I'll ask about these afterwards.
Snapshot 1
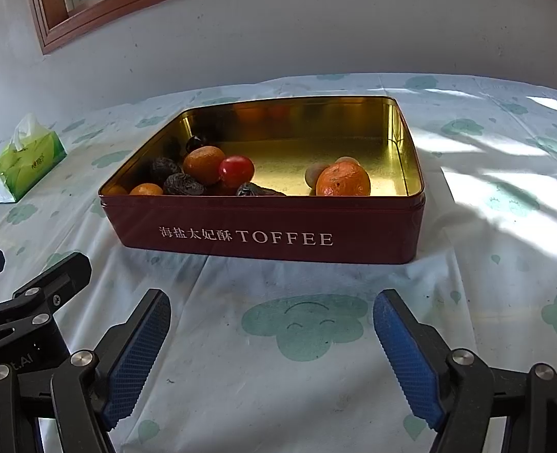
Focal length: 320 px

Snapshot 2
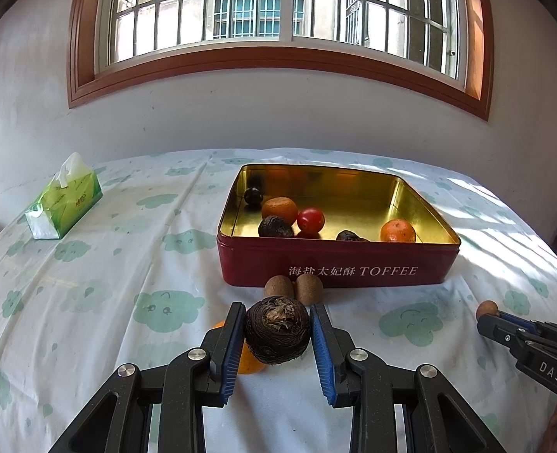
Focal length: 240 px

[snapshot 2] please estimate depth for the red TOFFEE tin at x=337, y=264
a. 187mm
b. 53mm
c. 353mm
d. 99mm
a.
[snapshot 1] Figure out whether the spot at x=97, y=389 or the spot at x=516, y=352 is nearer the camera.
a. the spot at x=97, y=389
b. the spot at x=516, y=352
a.
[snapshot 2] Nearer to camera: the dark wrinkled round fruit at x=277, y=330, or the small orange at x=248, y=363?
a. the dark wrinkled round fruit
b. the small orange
a.
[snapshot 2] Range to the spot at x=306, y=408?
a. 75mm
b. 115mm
b.
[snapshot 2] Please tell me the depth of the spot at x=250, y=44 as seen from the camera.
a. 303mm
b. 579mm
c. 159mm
b.
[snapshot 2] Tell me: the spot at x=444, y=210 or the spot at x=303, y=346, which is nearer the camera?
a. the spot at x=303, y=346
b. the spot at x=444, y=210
a.
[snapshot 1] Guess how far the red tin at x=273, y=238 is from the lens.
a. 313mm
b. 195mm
b.
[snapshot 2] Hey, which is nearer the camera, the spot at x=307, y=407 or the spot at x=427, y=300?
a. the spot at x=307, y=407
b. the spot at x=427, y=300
a.
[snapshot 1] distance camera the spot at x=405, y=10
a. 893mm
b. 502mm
b.
